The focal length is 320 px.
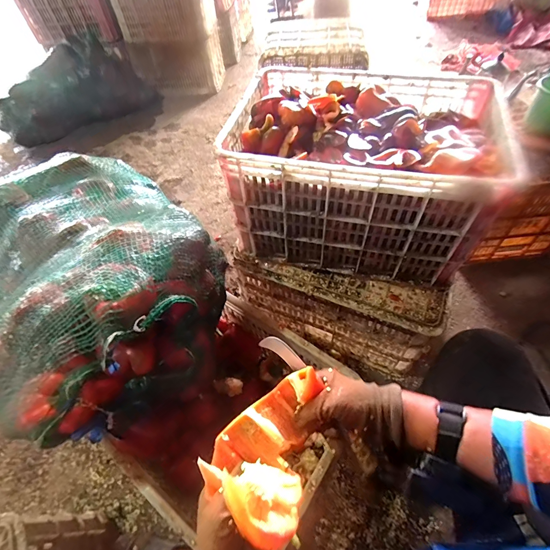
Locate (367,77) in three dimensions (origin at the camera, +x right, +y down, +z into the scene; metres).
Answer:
(0.199, -0.424, 0.687)

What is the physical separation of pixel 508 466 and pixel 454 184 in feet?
1.224

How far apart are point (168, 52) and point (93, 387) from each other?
1.975 m

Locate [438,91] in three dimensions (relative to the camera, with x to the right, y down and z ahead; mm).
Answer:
(354, -396, 687)

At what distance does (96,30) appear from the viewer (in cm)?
175.6

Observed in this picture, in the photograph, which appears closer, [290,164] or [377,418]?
[377,418]

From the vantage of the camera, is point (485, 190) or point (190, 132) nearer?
point (485, 190)

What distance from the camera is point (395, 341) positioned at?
751mm

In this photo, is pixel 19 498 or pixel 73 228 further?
pixel 19 498

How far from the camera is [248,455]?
1.181ft

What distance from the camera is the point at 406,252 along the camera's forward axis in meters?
0.643

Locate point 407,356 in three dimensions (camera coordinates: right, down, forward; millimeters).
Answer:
(328, 200, 785)

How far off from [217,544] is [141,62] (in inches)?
90.04

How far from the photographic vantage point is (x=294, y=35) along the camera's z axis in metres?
1.007

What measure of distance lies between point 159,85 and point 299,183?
6.117 feet

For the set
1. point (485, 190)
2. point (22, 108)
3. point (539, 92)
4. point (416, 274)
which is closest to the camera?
point (485, 190)

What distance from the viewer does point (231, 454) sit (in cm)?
36.0

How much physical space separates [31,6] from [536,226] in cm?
253.7

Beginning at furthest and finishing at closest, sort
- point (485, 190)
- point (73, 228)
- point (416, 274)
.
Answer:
1. point (416, 274)
2. point (73, 228)
3. point (485, 190)

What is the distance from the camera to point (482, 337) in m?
0.469

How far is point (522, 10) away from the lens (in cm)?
179.3

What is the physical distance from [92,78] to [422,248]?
1858mm

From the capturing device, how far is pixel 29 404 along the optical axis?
16.83 inches
